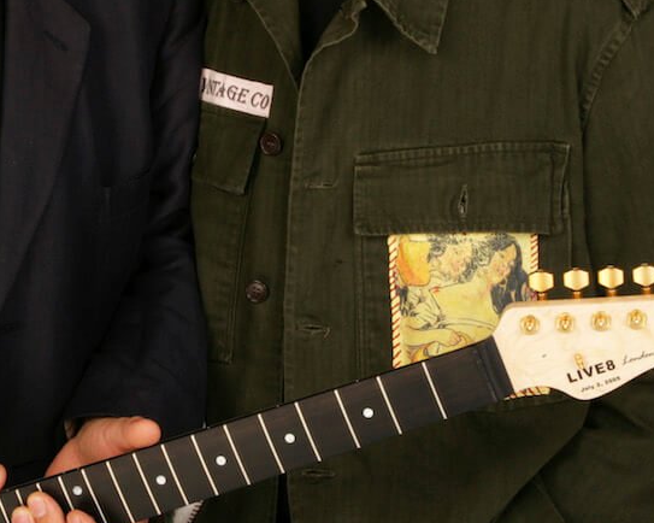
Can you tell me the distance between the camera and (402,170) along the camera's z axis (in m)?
2.23

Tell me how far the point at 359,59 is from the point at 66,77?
43cm

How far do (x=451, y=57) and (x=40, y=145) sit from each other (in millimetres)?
606

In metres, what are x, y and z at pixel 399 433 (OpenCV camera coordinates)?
(0.09, 0.21, 1.92)

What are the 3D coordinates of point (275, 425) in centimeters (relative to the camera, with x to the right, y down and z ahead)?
(-7, 21, 197)

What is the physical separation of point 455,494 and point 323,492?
0.19m

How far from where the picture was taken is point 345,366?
2.25 meters

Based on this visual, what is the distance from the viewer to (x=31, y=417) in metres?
2.24

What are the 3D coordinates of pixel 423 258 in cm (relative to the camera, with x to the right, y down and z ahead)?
(14, -1, 224)

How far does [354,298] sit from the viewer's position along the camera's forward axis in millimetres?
2256

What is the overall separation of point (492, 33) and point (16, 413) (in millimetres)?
880

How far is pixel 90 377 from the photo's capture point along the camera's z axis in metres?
2.26

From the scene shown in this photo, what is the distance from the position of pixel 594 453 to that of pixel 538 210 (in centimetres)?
35

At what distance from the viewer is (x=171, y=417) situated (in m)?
2.22

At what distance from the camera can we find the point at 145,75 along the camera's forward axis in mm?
2338

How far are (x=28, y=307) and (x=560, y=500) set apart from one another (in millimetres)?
803

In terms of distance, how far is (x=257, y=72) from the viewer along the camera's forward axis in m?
2.35

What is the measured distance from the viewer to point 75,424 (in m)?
2.27
